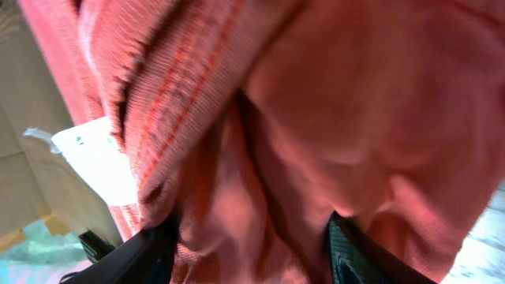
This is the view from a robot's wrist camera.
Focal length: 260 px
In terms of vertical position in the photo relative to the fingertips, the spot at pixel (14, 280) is further down.
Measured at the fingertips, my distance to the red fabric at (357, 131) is 2 in.
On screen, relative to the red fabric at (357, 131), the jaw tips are lower.
